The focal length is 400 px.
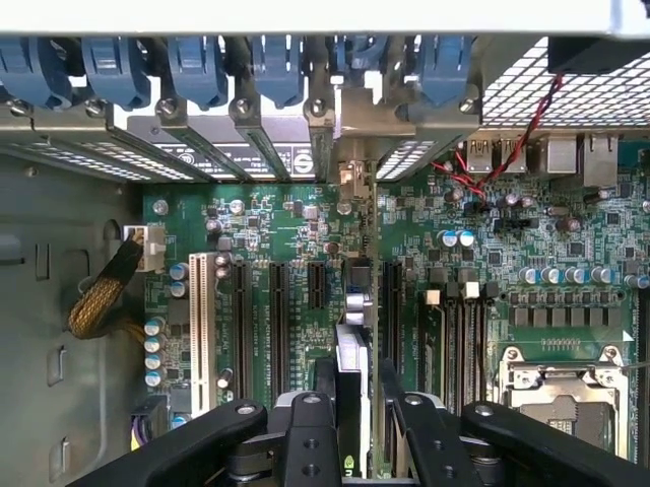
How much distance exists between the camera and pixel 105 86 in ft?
0.32

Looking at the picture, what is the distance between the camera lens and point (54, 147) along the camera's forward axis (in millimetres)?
126

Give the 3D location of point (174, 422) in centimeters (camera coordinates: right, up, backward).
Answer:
(-8.0, -9.3, -21.1)

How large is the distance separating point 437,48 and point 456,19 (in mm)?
27

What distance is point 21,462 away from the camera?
0.463 feet

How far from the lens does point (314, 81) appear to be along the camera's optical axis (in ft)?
0.34

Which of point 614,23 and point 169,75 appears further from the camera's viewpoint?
point 169,75

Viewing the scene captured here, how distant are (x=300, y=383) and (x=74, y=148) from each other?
155 mm

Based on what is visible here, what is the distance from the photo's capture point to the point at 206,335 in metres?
0.20

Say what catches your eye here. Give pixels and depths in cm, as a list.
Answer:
- card [352, 376]: 13.2 cm

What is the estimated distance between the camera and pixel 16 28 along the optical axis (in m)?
0.07

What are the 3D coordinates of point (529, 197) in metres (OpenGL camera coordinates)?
(0.107, 0.026, -0.209)

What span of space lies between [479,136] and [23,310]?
20.5cm

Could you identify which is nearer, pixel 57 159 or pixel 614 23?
pixel 614 23

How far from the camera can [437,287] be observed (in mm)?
217

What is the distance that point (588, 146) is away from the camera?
0.19 meters

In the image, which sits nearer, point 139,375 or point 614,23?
point 614,23

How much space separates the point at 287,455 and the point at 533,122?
4.25 inches
